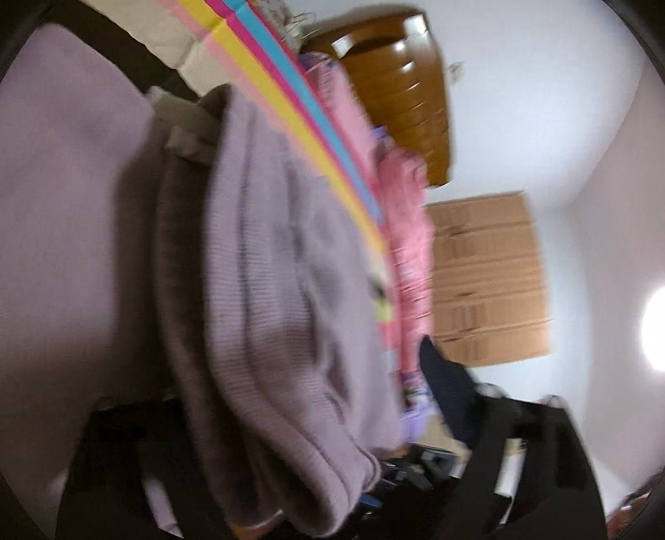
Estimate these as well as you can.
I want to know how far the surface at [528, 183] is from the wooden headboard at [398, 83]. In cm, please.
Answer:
227.2 cm
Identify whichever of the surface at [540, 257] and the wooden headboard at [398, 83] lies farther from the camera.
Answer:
the surface at [540, 257]
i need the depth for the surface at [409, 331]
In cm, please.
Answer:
116.8 cm
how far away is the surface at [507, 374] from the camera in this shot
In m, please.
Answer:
2.333 m
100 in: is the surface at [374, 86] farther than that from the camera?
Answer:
nope
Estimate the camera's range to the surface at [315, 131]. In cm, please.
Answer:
33.2 cm
